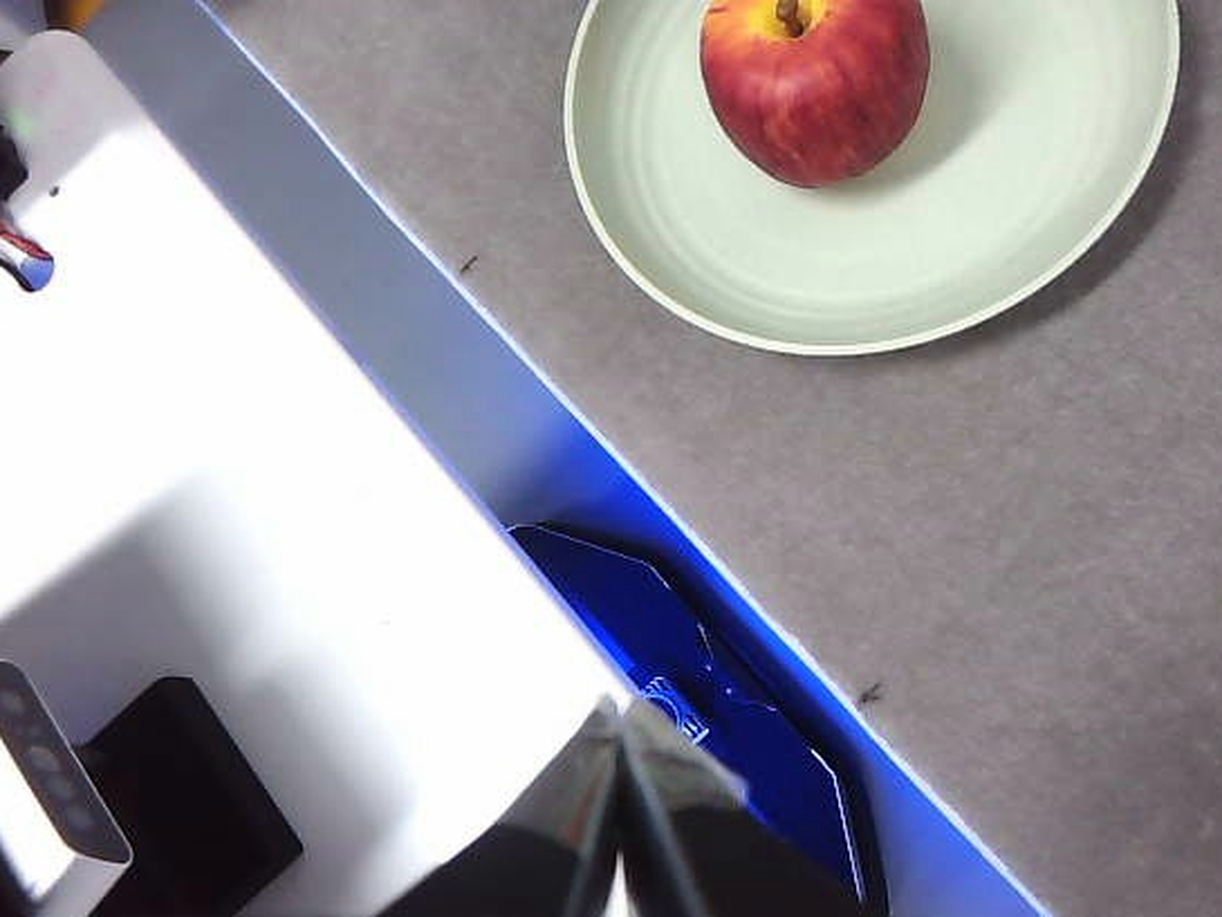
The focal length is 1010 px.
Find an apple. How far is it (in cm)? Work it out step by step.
Location: (817, 84)
Endpoints: (709, 94), (922, 94)
Span in pixels = 922 − 709 = 213 px
True span ≈ 6.6 cm
Distance = focal length × true span / span in pixels = 1010 × 6.6 / 213 = 31.3 cm
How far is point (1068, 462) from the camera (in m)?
0.325
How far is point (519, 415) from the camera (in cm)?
122.0
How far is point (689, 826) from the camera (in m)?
0.097
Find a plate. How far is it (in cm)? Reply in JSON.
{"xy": [1037, 135], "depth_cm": 34.1}
